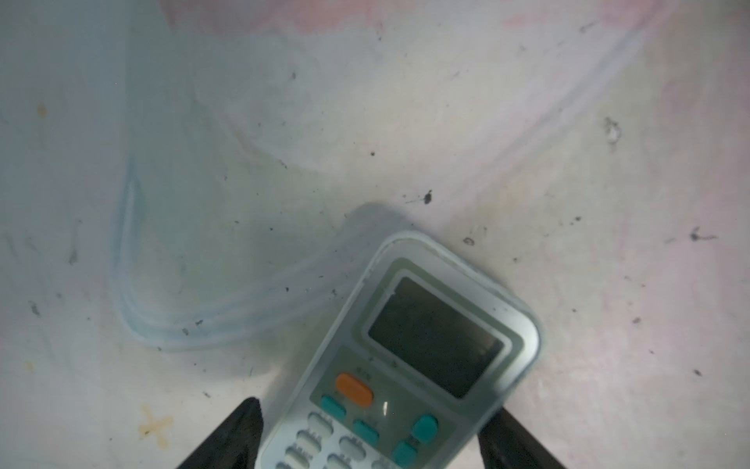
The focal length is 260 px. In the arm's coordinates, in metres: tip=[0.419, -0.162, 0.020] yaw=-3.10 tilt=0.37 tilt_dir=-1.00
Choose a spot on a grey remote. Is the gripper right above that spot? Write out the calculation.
Grey remote: pixel (434, 337)
Spot straight below the gripper: (362, 408)
Error right in the image ≈ 0.023 m
Error up in the image ≈ 0.029 m
Image right, in the arm's axes = (cos(yaw), sin(yaw)) = (cos(-3.10), sin(-3.10)) = (-0.999, -0.042)
Image up, in the arm's axes = (-sin(yaw), cos(yaw)) = (0.042, -0.999)
Move = error right * image right + error up * image up = 0.023 * (-0.999, -0.042) + 0.029 * (0.042, -0.999) = (-0.022, -0.030) m
Goal = tip + move = (0.419, -0.162) + (-0.022, -0.030) = (0.397, -0.192) m
Distance to move = sqrt((-0.022)^2 + (-0.030)^2) = 0.037 m
Lined up (within 0.02 m)? 0.037 >= 0.02, so no
